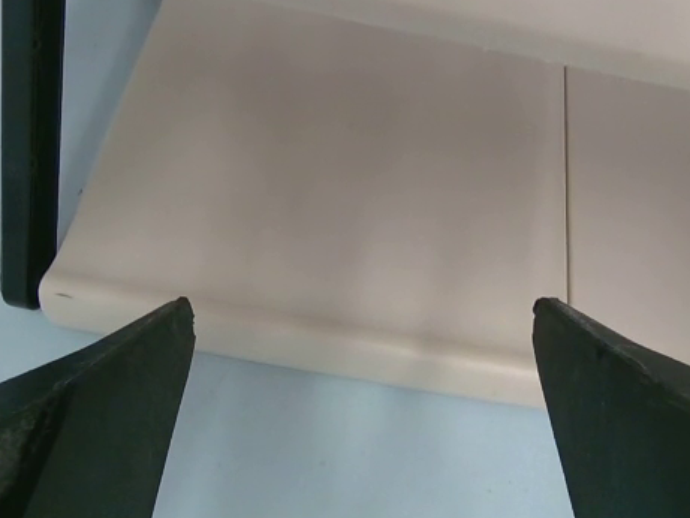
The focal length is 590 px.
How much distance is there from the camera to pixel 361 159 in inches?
11.25

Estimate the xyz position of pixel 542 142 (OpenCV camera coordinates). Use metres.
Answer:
(0.105, -0.062, 0.301)

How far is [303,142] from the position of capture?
0.939ft

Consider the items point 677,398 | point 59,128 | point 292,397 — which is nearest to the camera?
point 677,398

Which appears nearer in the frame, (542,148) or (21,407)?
(21,407)

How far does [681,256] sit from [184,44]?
280 millimetres

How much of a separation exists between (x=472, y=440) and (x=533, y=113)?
175 millimetres

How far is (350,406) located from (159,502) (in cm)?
8.9

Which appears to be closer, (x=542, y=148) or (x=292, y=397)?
(x=292, y=397)

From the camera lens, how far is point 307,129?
11.41 inches

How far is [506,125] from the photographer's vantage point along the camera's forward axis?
304 millimetres

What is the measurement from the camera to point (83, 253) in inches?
9.89

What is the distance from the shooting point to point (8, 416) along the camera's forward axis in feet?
0.259

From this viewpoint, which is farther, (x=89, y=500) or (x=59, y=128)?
(x=59, y=128)

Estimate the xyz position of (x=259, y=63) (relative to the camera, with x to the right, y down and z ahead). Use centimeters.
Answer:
(-4.6, -10.5, 30.5)

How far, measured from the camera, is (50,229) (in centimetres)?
24.8

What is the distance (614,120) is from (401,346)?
0.183m

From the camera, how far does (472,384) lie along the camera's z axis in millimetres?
255

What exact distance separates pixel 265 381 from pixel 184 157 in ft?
0.367

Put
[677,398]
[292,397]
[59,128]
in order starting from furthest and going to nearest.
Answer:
[292,397] → [59,128] → [677,398]

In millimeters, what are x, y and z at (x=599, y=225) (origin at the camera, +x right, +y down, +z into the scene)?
(127, -17, 283)

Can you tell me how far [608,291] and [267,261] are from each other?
161 mm

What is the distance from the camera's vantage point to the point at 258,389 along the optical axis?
0.858 ft
